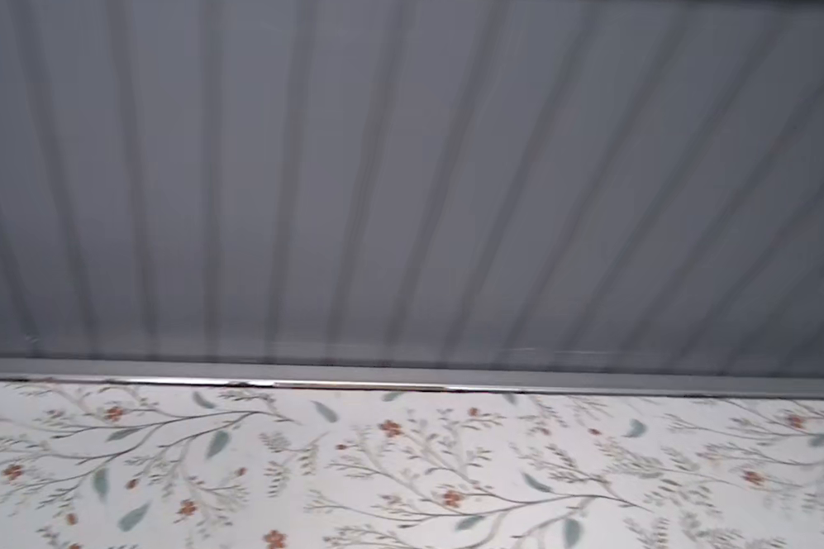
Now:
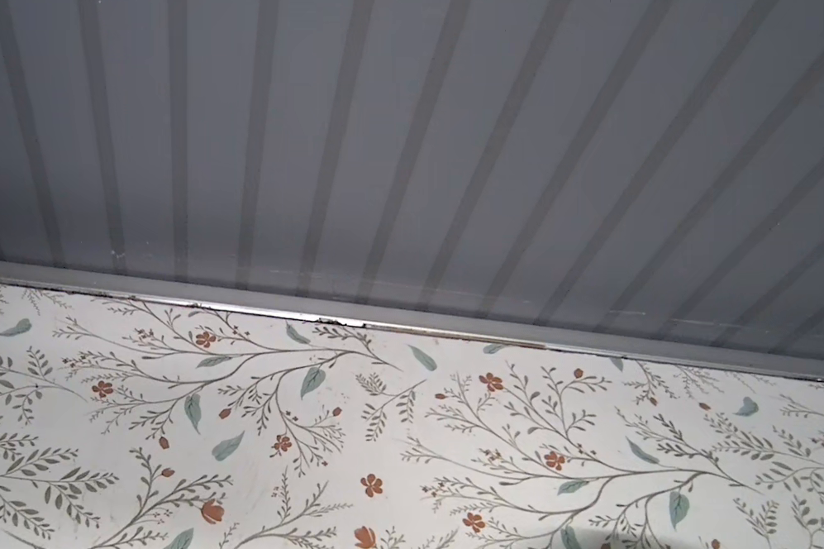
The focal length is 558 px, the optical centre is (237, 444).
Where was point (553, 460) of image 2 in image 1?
[450, 498]
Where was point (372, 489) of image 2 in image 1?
[274, 545]
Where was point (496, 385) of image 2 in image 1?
[394, 431]
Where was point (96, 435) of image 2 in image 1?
[4, 518]
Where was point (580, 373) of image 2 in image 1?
[475, 411]
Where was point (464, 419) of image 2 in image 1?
[364, 467]
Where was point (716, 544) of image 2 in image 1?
out of view
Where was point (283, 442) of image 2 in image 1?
[188, 507]
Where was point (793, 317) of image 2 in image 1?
[671, 340]
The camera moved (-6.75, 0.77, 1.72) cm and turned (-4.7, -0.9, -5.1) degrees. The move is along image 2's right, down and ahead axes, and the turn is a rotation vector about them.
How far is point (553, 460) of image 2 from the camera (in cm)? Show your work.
Same point in image 1: (450, 498)
Lens distortion: small
With the camera's turn undone = (450, 498) rotated by (4.7, 0.9, 5.1) degrees = (455, 471)
Disparity in x = 455 - 553 = -98 px
Pixels from centre = 455 - 237 = 218 px
Depth = (focal length * move right - pixels from centre * move ahead) / disparity = (558 * (-6.75) - 218 * 1.72) / (-98) = (-3766.5 - 374.96) / (-98) = -4141.46 / (-98) = 42.3 cm
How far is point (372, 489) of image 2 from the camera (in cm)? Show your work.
Same point in image 1: (274, 545)
Lens distortion: small
With the camera's turn undone = (274, 545) rotated by (4.7, 0.9, 5.1) degrees = (275, 502)
Disparity in x = 275 - 372 = -97 px
Pixels from centre = 275 - 237 = 38 px
Depth = (focal length * move right - pixels from centre * move ahead) / disparity = (558 * (-6.75) - 38 * 1.72) / (-97) = (-3766.5 - 65.36) / (-97) = -3831.86 / (-97) = 39.5 cm
